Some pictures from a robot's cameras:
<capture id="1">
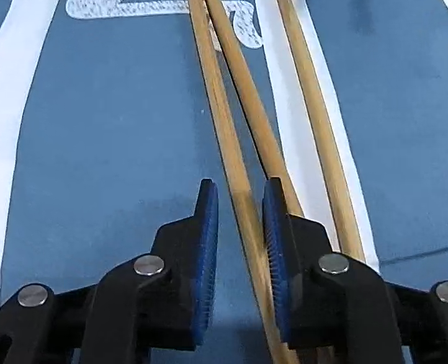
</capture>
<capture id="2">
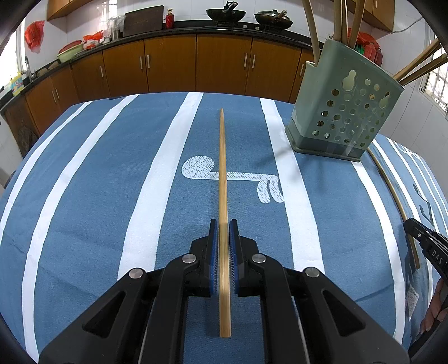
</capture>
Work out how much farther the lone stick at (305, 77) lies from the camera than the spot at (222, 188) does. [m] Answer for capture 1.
0.021 metres.
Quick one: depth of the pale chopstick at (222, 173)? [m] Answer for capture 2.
0.159 metres.
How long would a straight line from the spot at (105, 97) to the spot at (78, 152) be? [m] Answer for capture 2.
1.416 metres.
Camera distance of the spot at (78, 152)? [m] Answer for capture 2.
0.171 metres.
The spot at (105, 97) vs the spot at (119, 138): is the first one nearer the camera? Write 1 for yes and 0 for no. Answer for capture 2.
0
